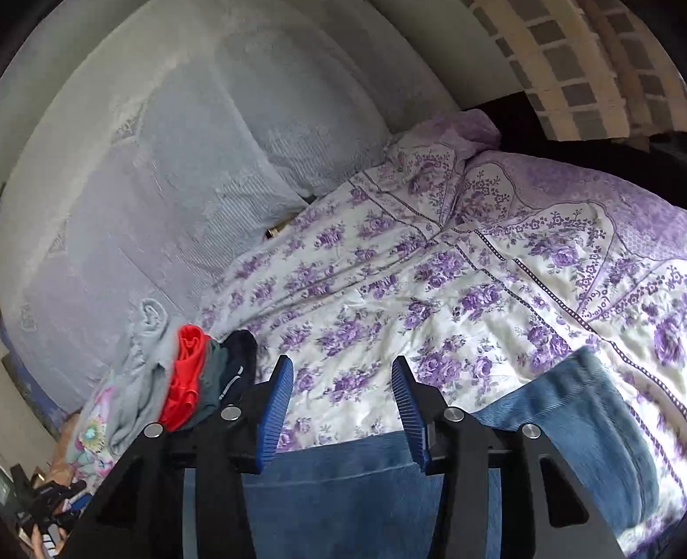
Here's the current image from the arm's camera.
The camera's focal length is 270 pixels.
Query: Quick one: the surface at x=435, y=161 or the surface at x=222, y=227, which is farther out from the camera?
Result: the surface at x=222, y=227
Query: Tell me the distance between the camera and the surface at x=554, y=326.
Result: approximately 16.8 centimeters
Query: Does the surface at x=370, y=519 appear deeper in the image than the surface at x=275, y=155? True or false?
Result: false
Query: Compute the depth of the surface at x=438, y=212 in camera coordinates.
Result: approximately 42.0 centimeters
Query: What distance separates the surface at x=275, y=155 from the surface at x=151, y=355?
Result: approximately 43.6 centimeters
